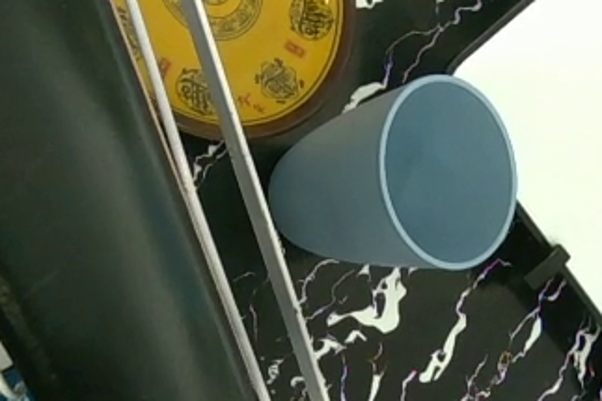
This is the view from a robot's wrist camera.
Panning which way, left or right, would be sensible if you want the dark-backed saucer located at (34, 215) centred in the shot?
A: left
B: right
A: left
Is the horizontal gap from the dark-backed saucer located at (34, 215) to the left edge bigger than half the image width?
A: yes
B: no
B: no
